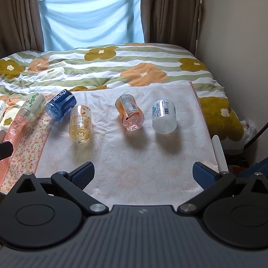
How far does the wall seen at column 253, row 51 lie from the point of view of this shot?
approx. 56 cm
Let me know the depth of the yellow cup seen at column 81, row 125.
approx. 35 cm
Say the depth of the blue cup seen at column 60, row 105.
approx. 40 cm
